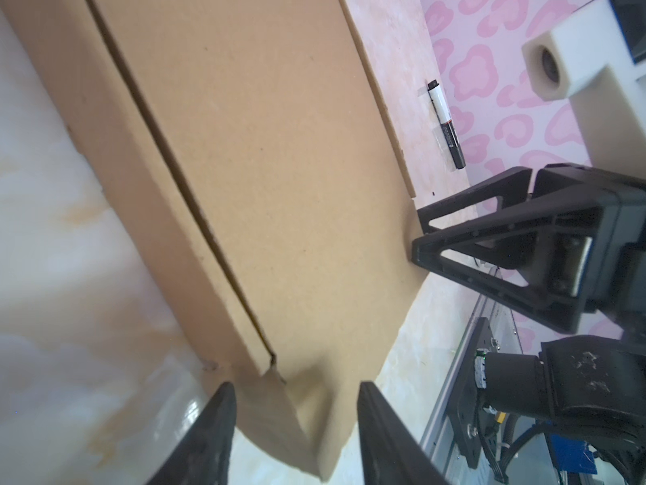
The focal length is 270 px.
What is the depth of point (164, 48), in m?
0.076
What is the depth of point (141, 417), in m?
0.101
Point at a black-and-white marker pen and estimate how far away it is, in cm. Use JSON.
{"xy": [433, 88], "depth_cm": 43.0}
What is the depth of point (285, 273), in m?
0.094
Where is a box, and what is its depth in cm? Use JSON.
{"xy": [215, 103], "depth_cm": 8.5}
